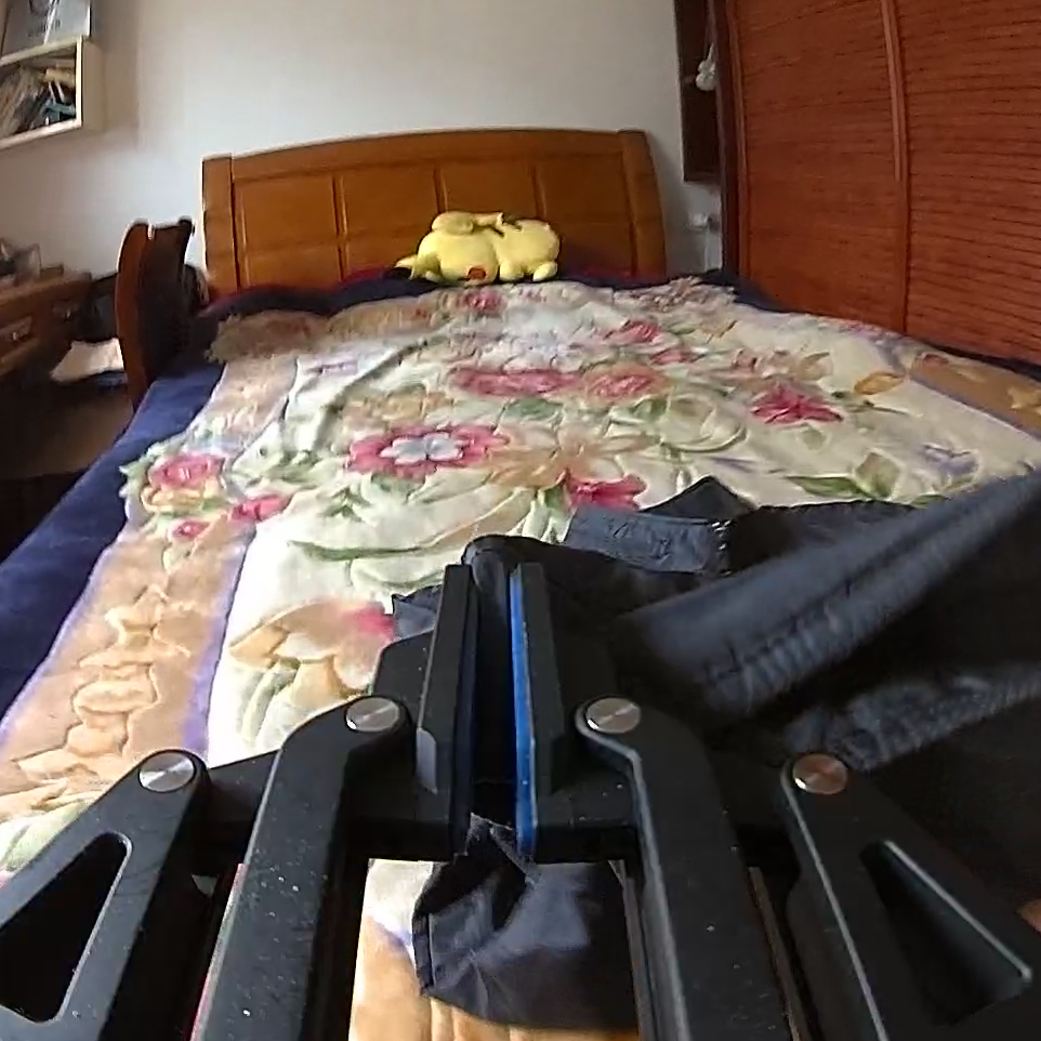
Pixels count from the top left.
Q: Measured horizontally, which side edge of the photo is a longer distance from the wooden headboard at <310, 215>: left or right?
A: right
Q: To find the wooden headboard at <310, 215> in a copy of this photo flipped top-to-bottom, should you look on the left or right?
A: left
